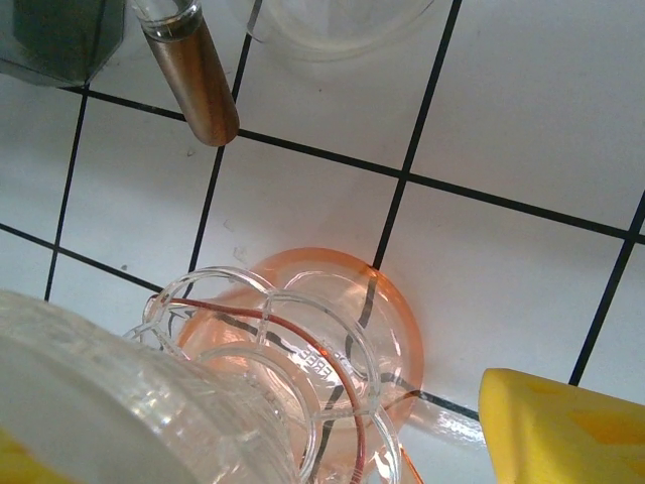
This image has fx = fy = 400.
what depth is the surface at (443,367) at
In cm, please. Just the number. 19
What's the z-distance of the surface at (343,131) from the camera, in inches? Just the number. 8
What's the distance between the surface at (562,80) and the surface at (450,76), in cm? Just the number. 5
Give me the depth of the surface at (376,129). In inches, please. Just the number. 8
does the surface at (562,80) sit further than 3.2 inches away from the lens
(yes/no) Yes.
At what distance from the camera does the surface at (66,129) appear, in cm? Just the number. 25
